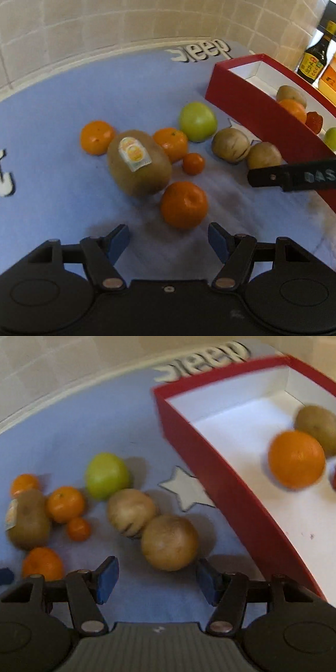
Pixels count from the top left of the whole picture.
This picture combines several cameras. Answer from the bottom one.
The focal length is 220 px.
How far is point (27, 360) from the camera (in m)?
0.255
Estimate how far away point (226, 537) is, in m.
0.178
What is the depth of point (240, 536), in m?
0.170
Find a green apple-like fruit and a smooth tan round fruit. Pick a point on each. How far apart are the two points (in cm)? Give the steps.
Green apple-like fruit: pixel (107, 475), depth ~ 19.2 cm
Smooth tan round fruit: pixel (169, 542), depth ~ 14.8 cm
Difference across the image ~ 7.5 cm
Depth difference = 19.2 - 14.8 = 4.4 cm
Distance = sqrt(difference across the image**2 + depth difference**2) = sqrt(7.5**2 + 4.4**2) = 8.7 cm
